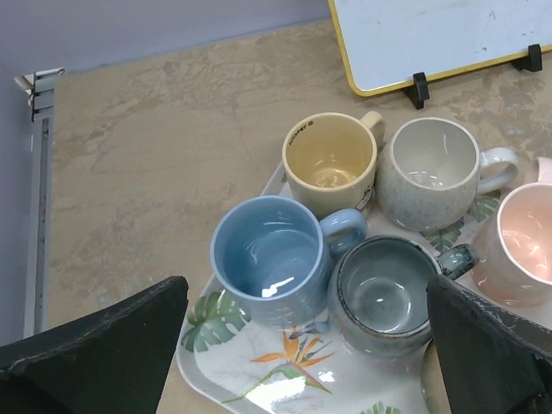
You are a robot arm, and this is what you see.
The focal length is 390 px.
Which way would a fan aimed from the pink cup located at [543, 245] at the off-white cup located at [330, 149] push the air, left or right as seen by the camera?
left
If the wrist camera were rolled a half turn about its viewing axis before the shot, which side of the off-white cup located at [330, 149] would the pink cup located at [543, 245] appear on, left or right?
left
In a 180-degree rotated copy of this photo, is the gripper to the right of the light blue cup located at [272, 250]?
no
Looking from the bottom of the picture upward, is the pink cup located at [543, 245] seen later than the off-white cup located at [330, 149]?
no
